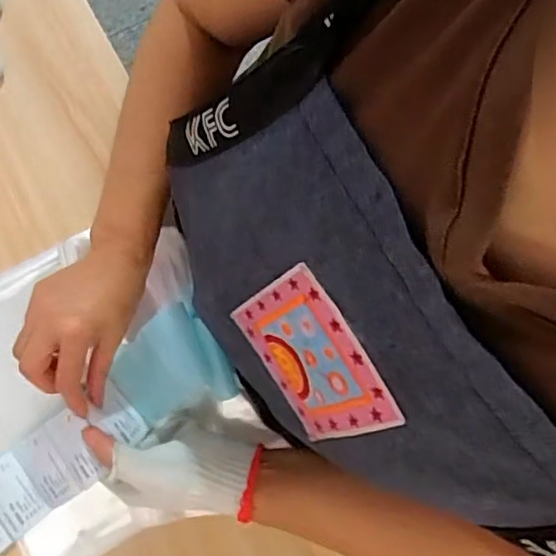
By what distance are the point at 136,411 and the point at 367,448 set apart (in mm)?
239

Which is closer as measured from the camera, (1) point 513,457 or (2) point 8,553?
(1) point 513,457

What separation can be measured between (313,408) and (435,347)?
0.091 m

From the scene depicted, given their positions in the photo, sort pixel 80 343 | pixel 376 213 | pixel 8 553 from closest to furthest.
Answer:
1. pixel 376 213
2. pixel 80 343
3. pixel 8 553

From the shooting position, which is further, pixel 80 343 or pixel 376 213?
pixel 80 343

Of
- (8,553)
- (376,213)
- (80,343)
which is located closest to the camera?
(376,213)

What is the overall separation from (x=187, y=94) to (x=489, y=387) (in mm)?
282

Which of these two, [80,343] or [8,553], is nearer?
[80,343]

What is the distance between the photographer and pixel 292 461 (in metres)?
0.469

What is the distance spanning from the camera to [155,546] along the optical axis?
50.2 cm

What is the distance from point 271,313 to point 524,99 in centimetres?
16.0

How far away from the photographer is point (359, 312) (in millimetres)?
278

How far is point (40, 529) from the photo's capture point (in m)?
0.476

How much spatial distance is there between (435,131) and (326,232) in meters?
0.069

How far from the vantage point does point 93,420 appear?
45.0cm

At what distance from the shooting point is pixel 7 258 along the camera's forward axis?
0.498m

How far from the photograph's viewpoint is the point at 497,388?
0.245 metres

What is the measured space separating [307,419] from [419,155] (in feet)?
0.540

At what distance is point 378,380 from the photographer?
0.283 metres

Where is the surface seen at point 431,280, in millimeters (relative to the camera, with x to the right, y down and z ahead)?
(54, -1, 240)

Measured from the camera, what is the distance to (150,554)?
50.2 centimetres

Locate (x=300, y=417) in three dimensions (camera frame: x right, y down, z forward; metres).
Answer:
(0.009, 0.074, 0.342)

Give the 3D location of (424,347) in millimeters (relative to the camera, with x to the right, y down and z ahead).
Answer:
(56, 26, 261)
